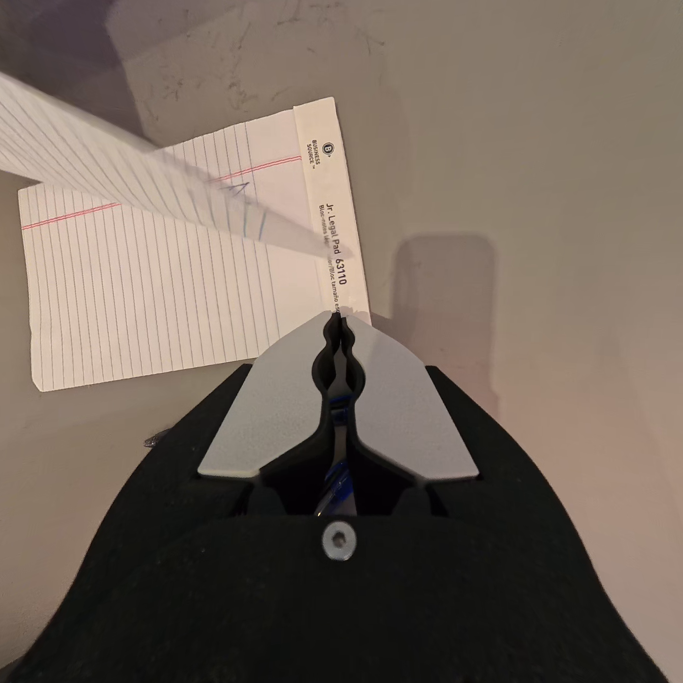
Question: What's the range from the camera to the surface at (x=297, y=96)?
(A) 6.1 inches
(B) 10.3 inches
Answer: A

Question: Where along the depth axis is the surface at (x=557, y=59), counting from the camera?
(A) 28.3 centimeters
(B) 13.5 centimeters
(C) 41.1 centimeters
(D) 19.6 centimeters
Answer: B

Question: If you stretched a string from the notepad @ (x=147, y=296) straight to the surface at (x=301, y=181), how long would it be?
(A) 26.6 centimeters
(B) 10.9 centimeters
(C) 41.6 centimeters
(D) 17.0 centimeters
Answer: B

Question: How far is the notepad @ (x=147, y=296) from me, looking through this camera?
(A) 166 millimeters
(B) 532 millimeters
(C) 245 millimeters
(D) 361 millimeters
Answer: A

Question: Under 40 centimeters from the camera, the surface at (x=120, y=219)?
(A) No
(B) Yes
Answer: B

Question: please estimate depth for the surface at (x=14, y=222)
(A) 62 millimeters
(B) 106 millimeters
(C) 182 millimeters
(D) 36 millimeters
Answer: C

